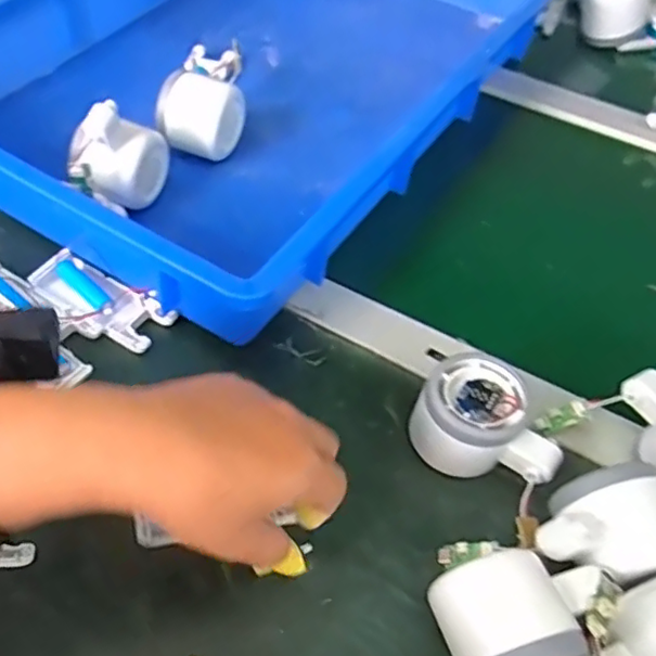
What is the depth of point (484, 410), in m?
0.359
